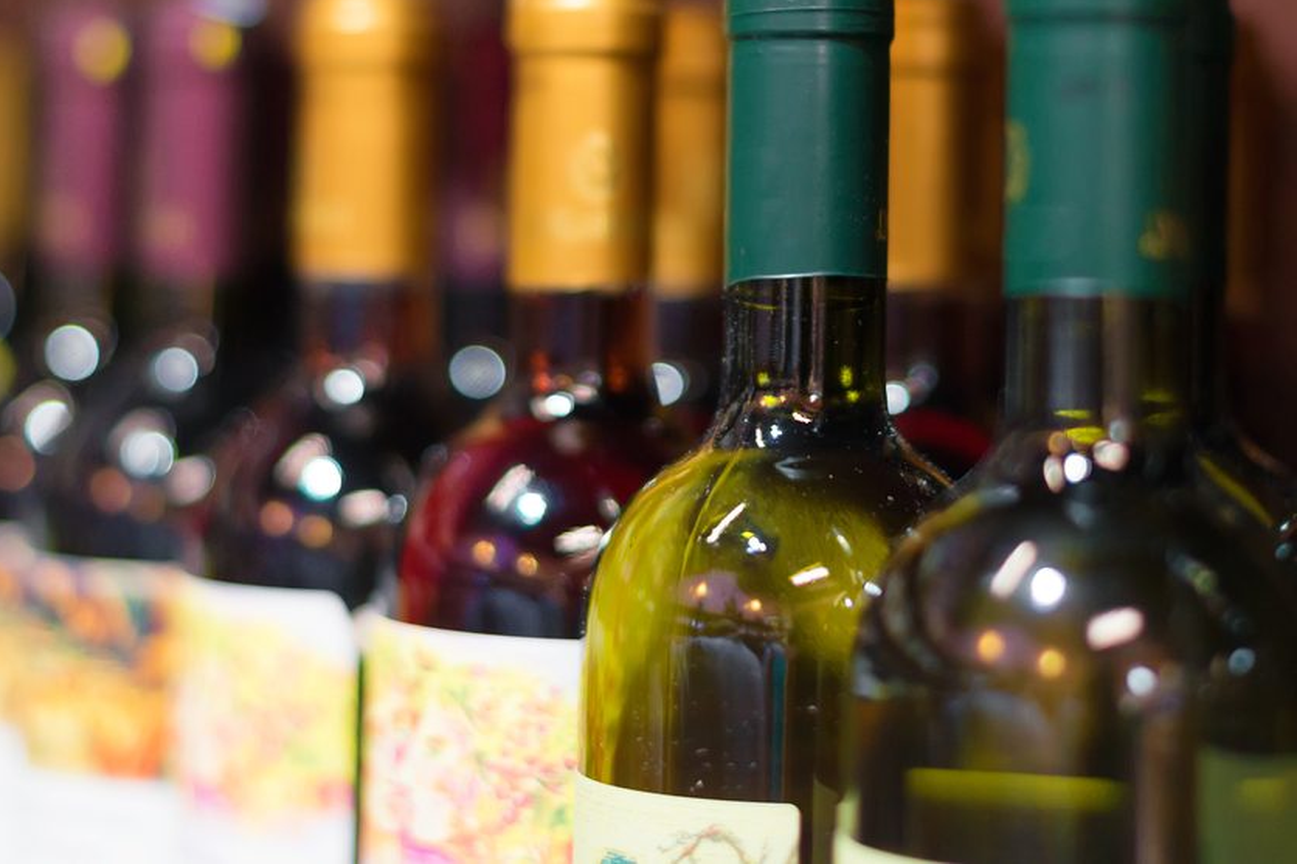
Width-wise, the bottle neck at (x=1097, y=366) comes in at 0.03 metres.
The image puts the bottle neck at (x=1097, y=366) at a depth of 0.51 metres.
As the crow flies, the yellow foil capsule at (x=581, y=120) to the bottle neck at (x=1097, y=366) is 0.13 metres.
